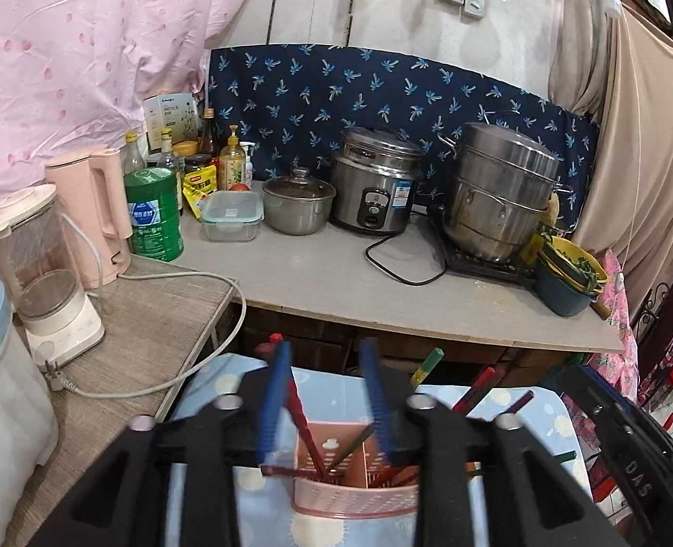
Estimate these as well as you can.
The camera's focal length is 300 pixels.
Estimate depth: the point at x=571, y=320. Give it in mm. 623 mm
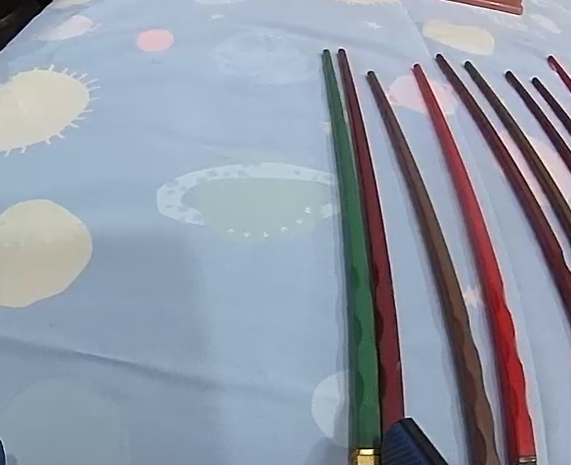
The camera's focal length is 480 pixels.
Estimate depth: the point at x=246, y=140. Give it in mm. 199 mm
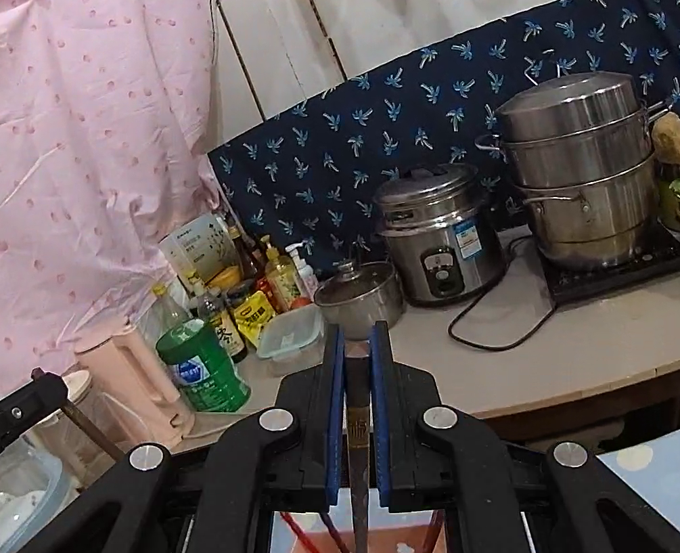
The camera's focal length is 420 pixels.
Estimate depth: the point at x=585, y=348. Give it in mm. 571 mm
